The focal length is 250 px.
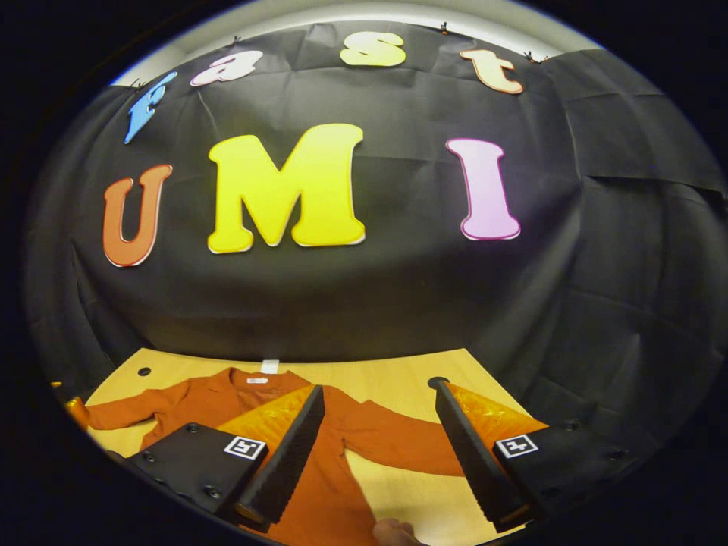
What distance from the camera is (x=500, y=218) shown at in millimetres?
560

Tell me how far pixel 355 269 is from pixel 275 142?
1.284 ft

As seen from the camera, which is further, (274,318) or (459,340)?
(459,340)

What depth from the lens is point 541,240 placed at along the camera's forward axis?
58.3 centimetres

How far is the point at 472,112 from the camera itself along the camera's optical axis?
52.1 centimetres

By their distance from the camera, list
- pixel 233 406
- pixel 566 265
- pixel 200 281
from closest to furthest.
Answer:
pixel 233 406
pixel 200 281
pixel 566 265

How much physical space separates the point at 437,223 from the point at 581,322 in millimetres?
594

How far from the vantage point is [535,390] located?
0.599 m

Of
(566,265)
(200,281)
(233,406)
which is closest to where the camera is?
(233,406)

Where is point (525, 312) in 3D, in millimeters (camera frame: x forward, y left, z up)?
(626, -495, -135)

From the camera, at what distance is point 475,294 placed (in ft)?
2.006

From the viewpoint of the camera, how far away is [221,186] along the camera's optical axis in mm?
459

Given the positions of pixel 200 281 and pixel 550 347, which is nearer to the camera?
pixel 200 281

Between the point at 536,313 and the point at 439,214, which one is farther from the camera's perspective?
the point at 536,313

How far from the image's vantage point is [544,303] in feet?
2.007

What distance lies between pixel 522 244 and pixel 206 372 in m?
0.982

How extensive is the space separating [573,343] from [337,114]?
39.70 inches

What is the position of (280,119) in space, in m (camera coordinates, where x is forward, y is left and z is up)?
(0.457, 0.212, 0.423)

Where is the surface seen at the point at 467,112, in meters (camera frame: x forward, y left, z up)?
(0.520, -0.290, 0.540)

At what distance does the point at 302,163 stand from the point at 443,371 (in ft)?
2.167

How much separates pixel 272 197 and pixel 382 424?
0.571 meters

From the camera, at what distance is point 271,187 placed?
1.570 ft

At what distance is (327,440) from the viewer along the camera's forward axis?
336mm
